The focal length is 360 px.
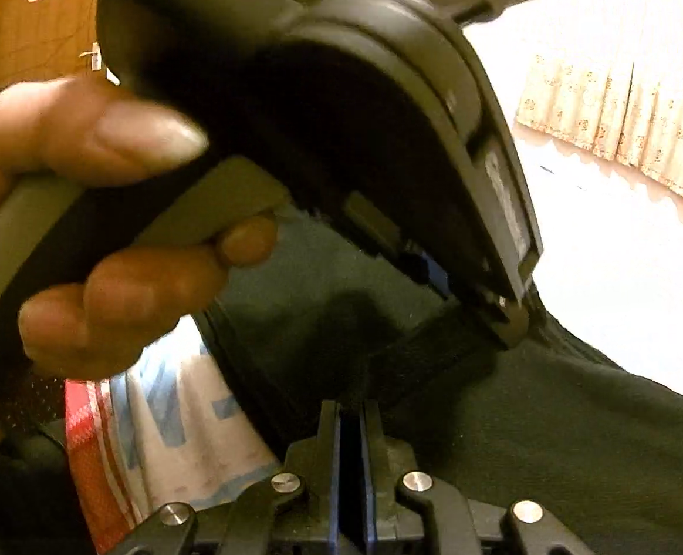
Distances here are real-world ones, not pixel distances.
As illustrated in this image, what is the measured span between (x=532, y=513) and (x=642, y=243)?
0.560 m

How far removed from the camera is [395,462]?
0.084m

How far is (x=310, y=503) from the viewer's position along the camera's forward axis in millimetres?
69

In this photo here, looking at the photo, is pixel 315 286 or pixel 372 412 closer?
pixel 372 412

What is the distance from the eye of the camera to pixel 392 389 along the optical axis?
0.145 metres

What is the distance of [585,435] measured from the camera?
0.120 metres

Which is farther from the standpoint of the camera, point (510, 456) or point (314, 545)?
point (510, 456)

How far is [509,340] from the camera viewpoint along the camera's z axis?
14.1 cm

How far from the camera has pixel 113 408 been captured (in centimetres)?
15.0

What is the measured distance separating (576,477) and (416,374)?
3.40 inches

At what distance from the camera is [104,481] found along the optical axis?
0.122m

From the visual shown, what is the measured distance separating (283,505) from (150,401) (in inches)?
4.68

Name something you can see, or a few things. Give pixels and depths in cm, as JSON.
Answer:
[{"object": "pants", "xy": [604, 471], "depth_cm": 10.7}]

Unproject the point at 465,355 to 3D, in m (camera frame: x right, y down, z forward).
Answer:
(0.056, 0.034, 0.152)

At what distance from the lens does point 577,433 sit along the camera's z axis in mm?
121

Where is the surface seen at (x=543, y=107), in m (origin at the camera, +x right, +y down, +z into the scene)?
(1.438, -1.267, 2.113)

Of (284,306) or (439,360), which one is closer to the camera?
(439,360)
